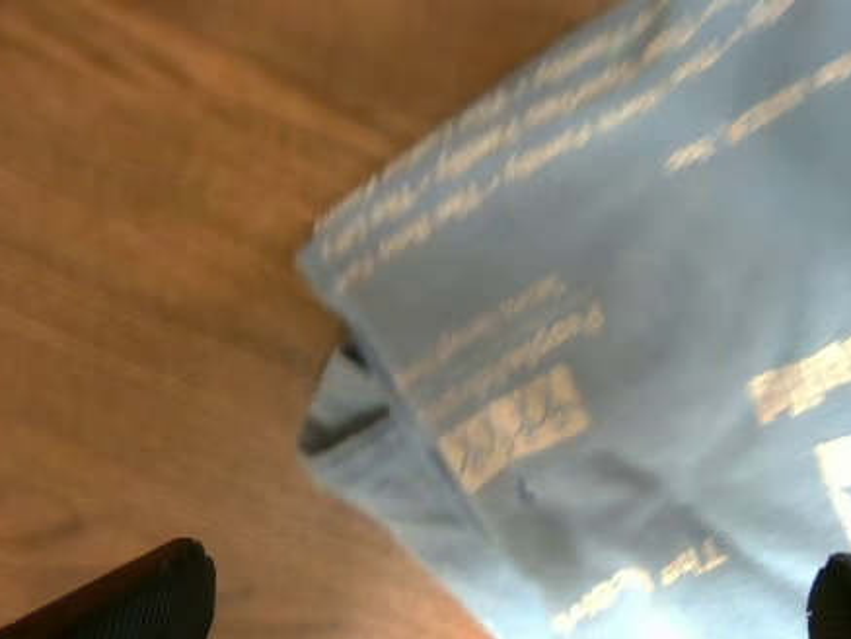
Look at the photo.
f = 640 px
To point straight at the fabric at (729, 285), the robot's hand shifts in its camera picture up.
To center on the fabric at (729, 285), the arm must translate right.
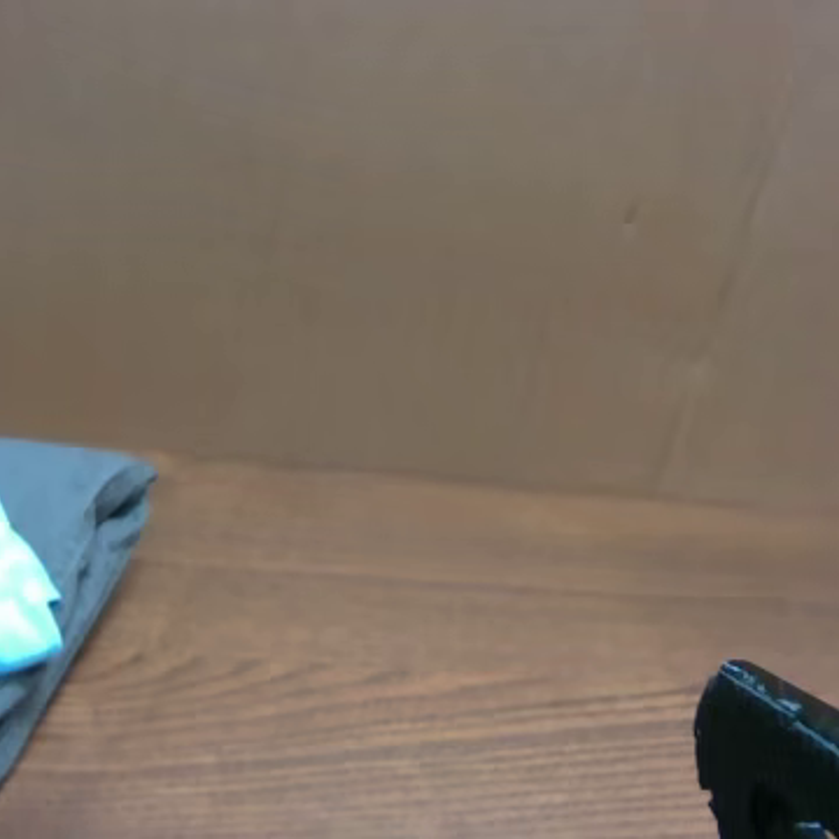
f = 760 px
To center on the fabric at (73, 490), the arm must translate left.
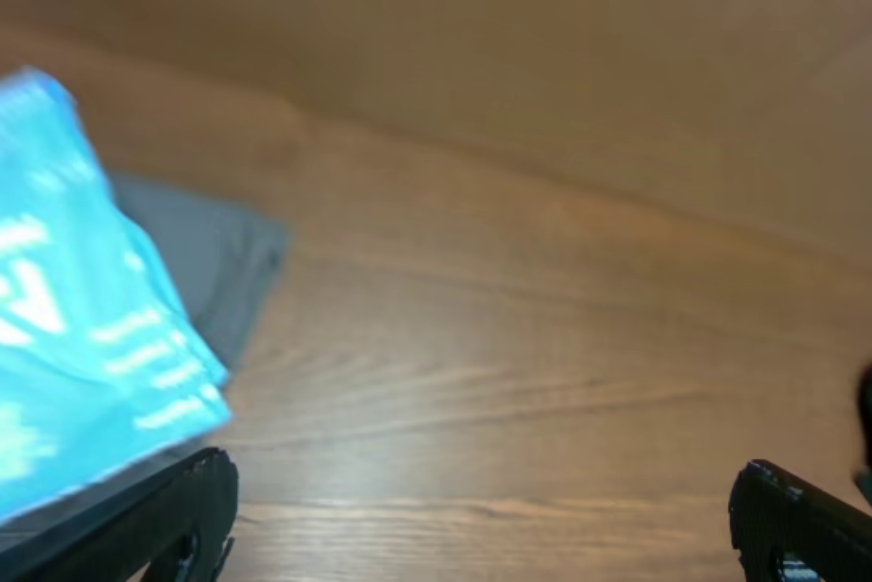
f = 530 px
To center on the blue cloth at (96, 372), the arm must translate left.
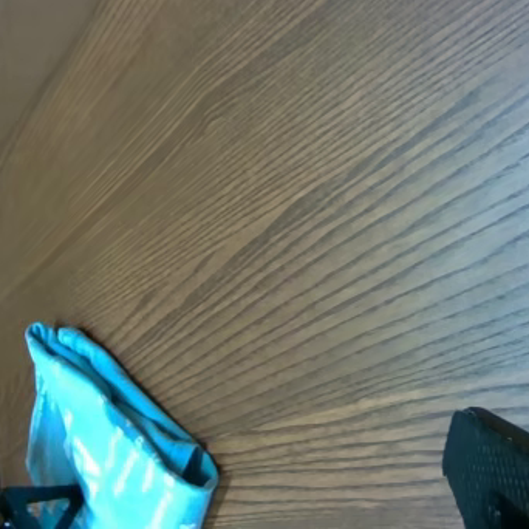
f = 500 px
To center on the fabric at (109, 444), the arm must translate left.
